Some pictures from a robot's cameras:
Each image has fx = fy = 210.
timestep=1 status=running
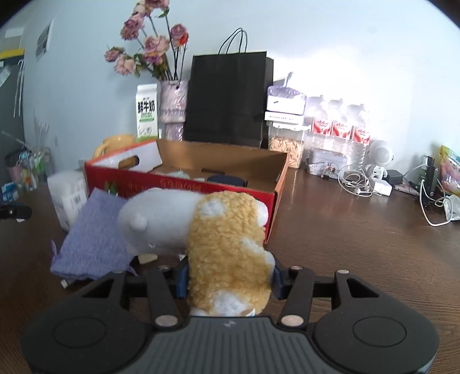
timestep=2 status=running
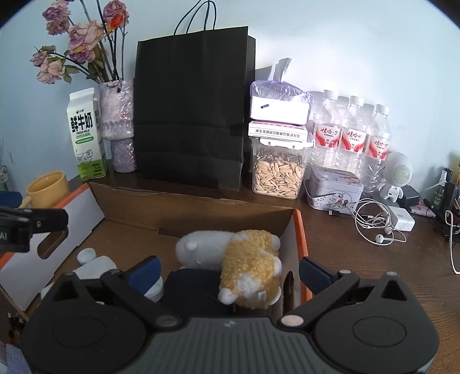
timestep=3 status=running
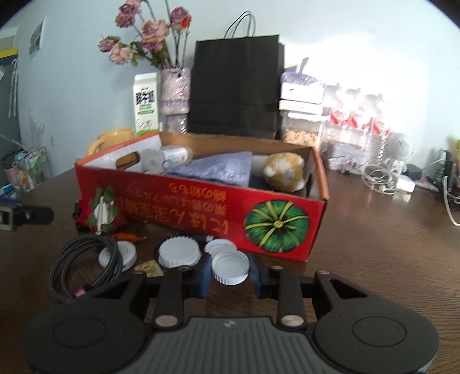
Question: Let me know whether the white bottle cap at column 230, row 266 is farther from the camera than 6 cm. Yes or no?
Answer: Yes.

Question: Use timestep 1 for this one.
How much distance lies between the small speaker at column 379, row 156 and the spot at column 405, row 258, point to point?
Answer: Around 39.3 cm.

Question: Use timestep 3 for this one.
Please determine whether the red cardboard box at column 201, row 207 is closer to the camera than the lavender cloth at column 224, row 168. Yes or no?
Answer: Yes.

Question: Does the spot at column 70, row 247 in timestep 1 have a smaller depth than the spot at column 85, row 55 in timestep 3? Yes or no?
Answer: Yes.

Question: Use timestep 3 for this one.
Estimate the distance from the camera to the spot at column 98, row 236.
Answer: Around 18.6 cm.

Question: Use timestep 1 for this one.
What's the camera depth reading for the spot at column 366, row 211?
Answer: Around 36.7 cm.

